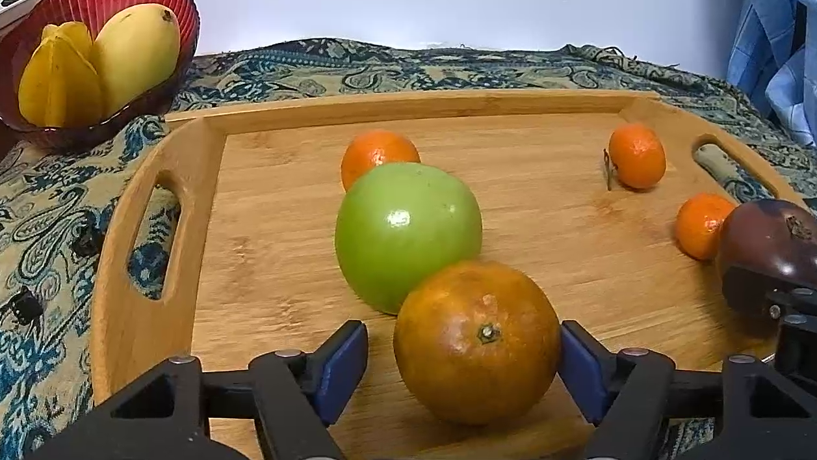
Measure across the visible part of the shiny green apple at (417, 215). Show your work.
Real size ≈ 5.8 cm
Endpoints: (341, 271), (463, 183)
Size in the image = sqrt((463 - 341)^2 + (271 - 183)^2) = 150 px
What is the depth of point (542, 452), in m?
0.138
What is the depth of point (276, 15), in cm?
55.3
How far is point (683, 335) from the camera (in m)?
0.202
